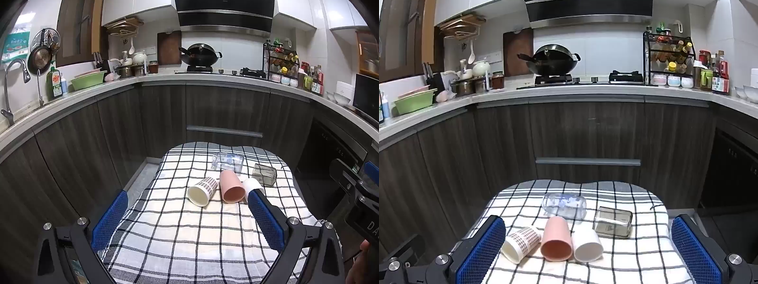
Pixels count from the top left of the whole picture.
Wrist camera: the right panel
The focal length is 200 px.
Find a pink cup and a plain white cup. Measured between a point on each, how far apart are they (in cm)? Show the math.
Pink cup: at (555, 239), depth ≈ 40.8 cm
Plain white cup: at (587, 244), depth ≈ 40.6 cm
Offset across the image ≈ 7.0 cm
Depth offset = 40.8 - 40.6 = 0.2 cm
Total distance = √(offset across the image² + depth offset²) = √(7.0² + 0.2²) = 7.0 cm
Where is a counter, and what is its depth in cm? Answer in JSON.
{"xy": [586, 92], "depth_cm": 92.5}
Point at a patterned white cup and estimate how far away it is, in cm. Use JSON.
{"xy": [521, 242], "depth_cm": 41.1}
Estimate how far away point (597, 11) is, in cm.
109.4
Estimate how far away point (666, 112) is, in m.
0.935
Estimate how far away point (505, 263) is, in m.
0.407
